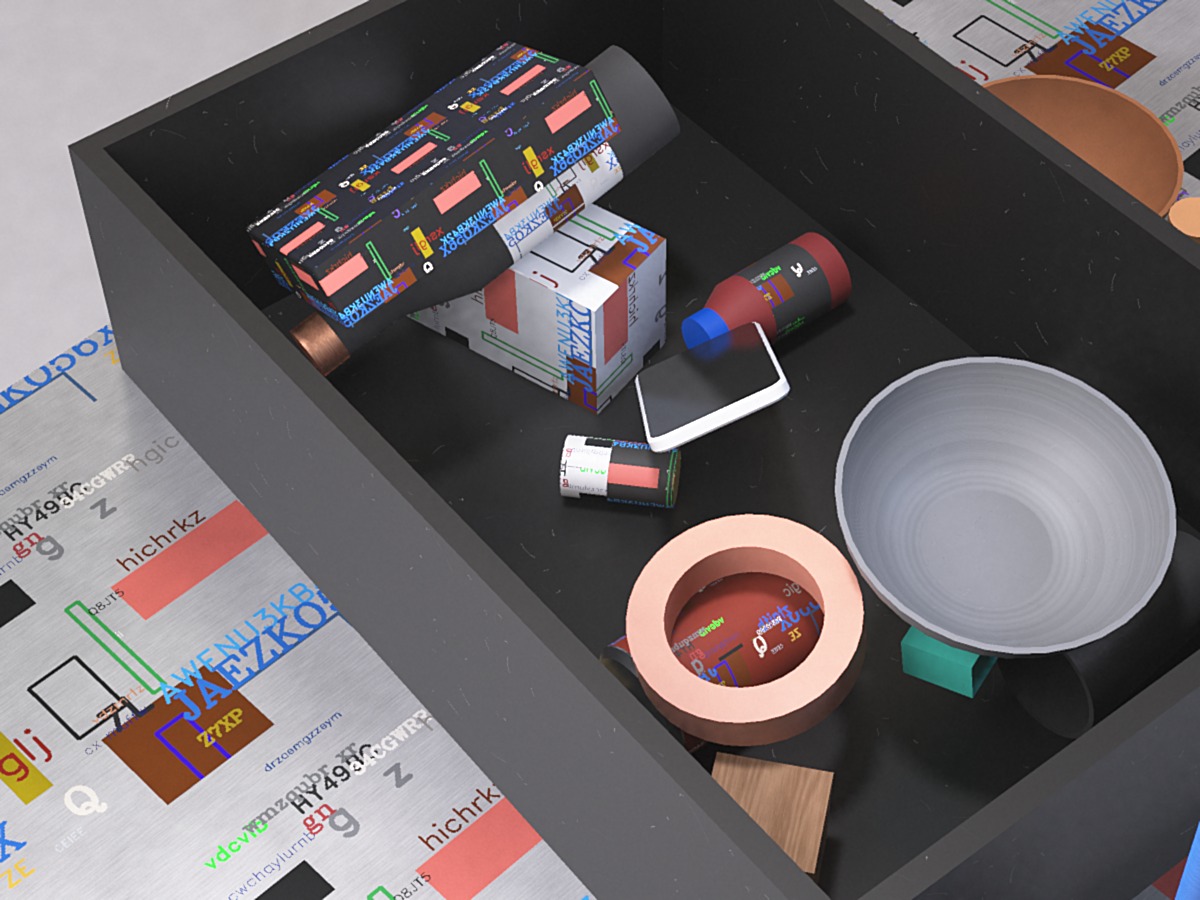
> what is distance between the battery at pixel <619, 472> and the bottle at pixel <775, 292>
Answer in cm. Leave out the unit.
15
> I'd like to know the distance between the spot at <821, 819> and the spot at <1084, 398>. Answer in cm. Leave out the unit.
24
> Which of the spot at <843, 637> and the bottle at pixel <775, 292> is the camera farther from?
bottle at pixel <775, 292>
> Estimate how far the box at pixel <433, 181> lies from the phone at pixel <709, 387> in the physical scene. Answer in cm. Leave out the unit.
18
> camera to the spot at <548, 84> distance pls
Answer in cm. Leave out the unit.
121
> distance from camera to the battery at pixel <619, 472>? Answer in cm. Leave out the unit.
128
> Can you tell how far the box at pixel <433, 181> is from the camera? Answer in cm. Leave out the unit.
118
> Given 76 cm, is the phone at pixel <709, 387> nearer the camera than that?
no
